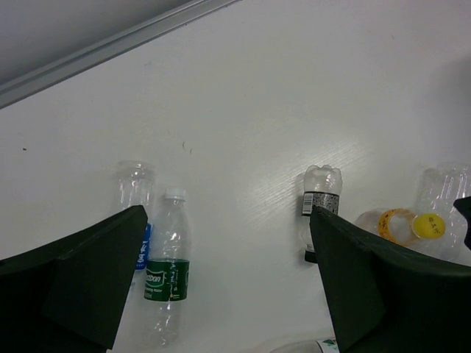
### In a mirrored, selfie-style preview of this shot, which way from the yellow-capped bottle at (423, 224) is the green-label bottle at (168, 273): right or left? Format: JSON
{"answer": "right"}

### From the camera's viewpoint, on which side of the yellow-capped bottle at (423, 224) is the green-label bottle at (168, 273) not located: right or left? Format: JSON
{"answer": "right"}

